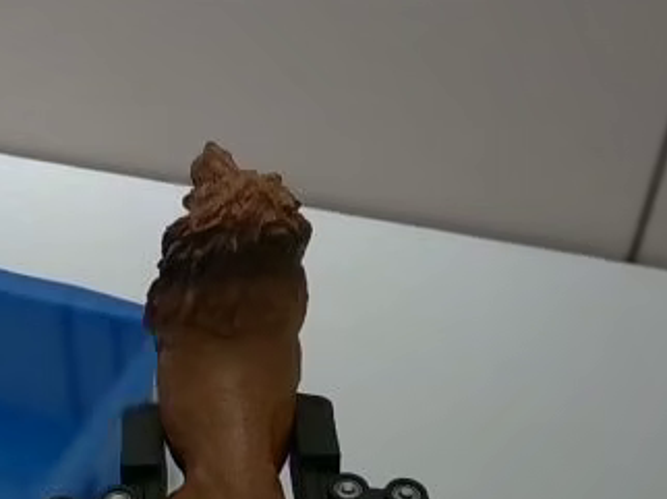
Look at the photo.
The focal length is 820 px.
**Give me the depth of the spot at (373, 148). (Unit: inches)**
21.2 inches

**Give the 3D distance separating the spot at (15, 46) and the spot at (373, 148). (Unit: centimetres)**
26.3 centimetres

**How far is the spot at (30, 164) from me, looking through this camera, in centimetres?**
58.0 centimetres

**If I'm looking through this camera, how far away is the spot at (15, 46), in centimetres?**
55.1 centimetres

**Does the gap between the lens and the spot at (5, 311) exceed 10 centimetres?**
yes

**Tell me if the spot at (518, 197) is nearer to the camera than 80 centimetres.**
yes

